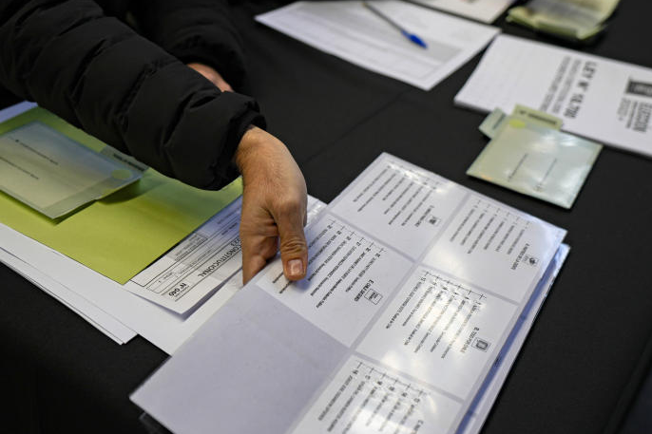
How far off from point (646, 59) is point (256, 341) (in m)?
0.86

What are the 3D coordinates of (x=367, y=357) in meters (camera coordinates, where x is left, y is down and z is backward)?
(-0.03, 0.11, -0.57)

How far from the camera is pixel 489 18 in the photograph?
3.87 ft

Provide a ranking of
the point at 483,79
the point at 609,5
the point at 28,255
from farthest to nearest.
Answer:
the point at 609,5 > the point at 483,79 > the point at 28,255

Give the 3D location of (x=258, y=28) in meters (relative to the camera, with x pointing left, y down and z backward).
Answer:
(0.11, -0.30, -1.10)

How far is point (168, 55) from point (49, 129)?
200mm

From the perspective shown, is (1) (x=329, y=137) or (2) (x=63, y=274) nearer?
(2) (x=63, y=274)

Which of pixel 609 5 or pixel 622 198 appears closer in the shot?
pixel 622 198

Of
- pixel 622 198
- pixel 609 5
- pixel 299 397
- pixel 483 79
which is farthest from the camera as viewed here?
pixel 609 5

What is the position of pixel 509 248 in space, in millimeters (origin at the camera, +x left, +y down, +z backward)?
(-185, 31, -706)

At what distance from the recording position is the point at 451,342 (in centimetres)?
60

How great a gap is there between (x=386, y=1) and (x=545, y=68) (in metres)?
0.31

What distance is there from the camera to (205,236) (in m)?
0.69

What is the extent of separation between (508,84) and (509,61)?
3.0 inches

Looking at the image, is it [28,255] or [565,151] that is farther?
[565,151]

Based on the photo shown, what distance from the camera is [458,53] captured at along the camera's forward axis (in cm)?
108

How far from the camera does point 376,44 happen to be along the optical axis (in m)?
1.08

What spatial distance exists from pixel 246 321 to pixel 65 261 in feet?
0.64

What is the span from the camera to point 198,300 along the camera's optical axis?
0.61 metres

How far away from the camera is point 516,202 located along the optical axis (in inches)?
31.0

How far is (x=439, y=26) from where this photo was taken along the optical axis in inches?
45.3

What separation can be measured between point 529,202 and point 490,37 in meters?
0.43

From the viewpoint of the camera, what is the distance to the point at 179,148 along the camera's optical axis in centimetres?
66
